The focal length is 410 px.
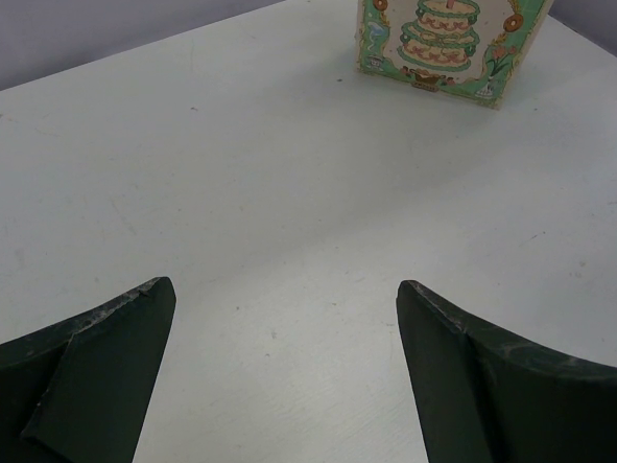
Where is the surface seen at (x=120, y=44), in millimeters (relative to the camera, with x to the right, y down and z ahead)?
(-285, -283, 616)

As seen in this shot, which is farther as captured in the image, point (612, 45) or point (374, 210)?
point (612, 45)

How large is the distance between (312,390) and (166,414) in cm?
12.8

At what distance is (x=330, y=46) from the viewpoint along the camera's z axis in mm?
621

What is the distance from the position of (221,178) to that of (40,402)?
42.3cm

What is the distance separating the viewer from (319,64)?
0.597 meters

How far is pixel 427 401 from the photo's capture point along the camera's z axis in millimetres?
114

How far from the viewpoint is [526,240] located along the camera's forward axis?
447mm

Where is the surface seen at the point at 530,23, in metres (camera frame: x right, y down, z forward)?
(0.243, -0.227, 0.455)

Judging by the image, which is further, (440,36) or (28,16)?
(28,16)

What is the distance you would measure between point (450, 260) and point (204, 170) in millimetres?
297

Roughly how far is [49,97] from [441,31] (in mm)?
517

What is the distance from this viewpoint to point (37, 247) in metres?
0.428

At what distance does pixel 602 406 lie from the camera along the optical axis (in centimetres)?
5.0

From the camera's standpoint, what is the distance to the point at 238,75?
1.908 feet

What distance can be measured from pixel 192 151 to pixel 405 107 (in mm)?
285

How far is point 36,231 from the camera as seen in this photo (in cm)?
43.9

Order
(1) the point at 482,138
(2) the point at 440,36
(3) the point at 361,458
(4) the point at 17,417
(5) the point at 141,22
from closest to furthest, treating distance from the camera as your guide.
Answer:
1. (4) the point at 17,417
2. (3) the point at 361,458
3. (2) the point at 440,36
4. (1) the point at 482,138
5. (5) the point at 141,22

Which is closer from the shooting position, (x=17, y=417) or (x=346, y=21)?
(x=17, y=417)

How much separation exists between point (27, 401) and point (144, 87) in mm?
575

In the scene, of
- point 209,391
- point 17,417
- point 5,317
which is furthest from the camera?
point 5,317

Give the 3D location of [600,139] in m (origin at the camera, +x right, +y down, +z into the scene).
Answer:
(0.373, -0.117, 0.530)

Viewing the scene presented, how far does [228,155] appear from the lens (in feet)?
1.648
